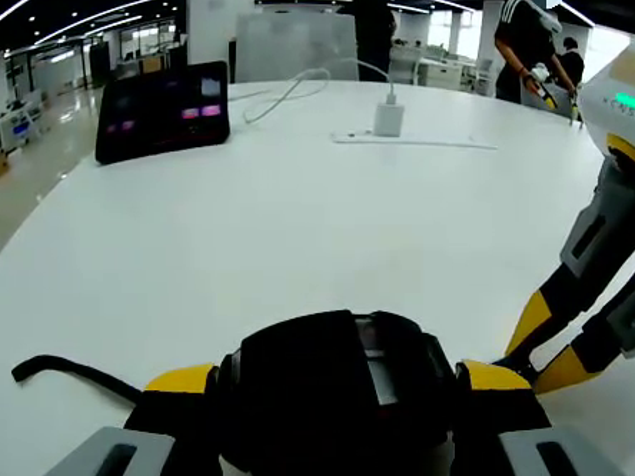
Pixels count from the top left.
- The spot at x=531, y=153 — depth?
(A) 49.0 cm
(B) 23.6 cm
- (A)
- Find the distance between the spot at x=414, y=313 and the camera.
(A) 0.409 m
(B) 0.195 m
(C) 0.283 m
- (B)
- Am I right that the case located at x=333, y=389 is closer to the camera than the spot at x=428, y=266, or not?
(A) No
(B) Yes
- (B)
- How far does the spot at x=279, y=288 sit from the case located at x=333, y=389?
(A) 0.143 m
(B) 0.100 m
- (A)
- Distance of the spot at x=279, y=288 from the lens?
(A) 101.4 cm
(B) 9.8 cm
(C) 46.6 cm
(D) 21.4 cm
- (D)
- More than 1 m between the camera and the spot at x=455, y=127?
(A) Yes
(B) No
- (B)
